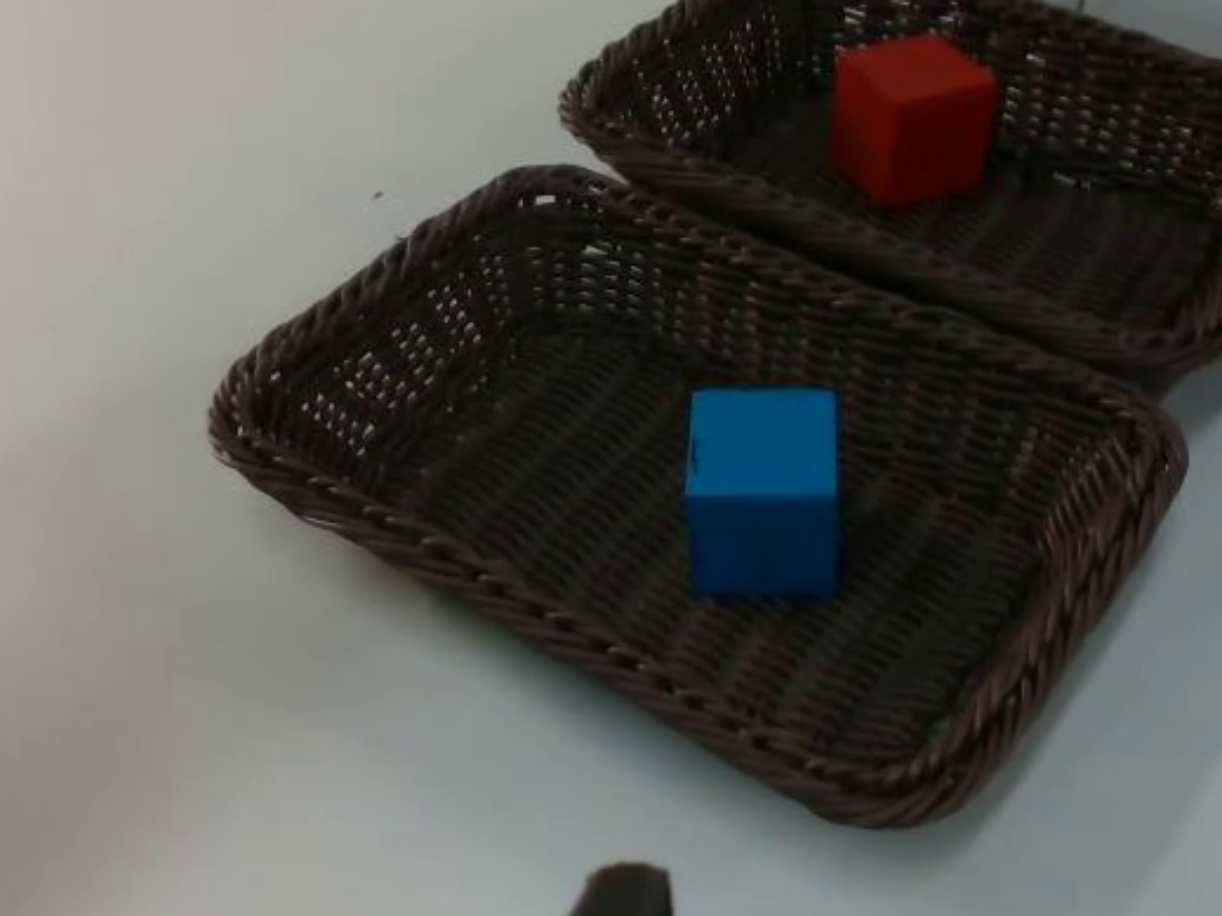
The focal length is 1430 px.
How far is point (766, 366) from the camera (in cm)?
54.5
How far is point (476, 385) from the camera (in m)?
0.559
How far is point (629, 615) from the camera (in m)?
0.482
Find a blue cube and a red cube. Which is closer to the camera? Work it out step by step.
Blue cube: pixel (766, 488), depth ≈ 45.4 cm
Red cube: pixel (919, 116), depth ≈ 58.9 cm
Compare the depths: 45.4 < 58.9
Closer to the camera: blue cube
